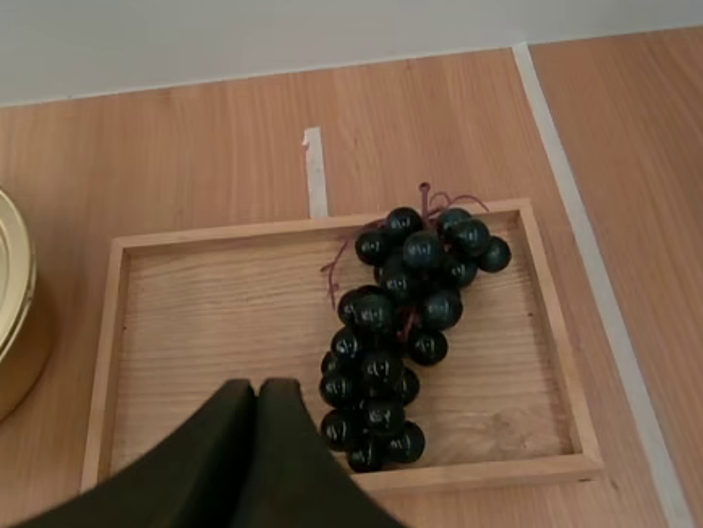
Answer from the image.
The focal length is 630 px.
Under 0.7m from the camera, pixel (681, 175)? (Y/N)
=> Y.
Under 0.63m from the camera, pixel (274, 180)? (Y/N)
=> Y.
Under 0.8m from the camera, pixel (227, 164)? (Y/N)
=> Y.
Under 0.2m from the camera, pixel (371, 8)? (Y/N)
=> N.
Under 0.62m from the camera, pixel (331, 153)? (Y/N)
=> Y.
